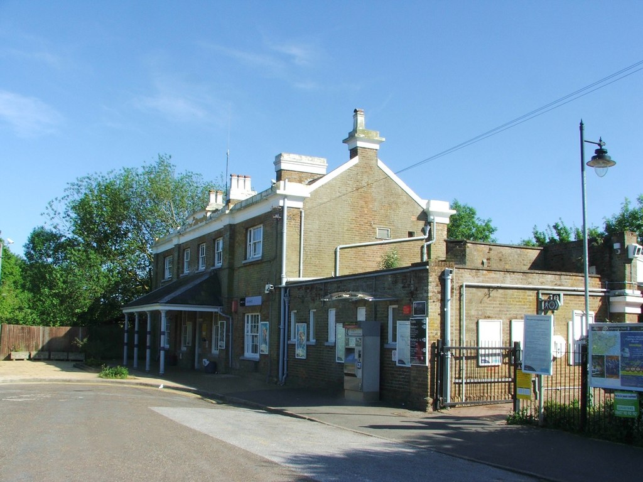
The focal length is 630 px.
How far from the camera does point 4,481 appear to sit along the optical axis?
25.4ft

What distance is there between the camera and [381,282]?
1712 centimetres

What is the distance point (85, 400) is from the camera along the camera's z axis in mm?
17406

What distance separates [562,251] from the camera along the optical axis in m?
22.2

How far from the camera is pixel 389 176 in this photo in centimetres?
2517

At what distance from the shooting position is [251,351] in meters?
24.7

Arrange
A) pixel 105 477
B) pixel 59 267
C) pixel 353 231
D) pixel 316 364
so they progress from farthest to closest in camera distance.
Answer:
pixel 59 267 > pixel 353 231 > pixel 316 364 > pixel 105 477

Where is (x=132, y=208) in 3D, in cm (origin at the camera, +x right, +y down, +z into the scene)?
(-1349, -231, 4534)

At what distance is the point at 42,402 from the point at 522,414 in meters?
12.0

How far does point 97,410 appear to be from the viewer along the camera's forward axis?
49.4 feet

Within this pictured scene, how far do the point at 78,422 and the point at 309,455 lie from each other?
566 centimetres

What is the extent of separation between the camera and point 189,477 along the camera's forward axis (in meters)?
7.97

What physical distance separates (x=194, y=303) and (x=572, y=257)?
1459cm

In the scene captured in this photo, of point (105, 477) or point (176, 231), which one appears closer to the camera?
point (105, 477)

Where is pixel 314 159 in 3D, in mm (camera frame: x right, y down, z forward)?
(-265, -3294, 25484)

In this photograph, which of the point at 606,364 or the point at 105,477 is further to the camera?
the point at 606,364

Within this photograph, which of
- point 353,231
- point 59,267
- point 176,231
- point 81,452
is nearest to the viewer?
point 81,452

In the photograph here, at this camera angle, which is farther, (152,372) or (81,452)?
(152,372)

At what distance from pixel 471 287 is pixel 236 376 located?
12014 millimetres

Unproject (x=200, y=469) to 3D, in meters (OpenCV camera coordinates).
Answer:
(-1.61, 3.04, 8.45)

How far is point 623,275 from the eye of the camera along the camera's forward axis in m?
18.6

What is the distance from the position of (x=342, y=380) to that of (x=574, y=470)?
31.6 feet

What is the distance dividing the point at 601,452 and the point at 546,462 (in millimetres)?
1255
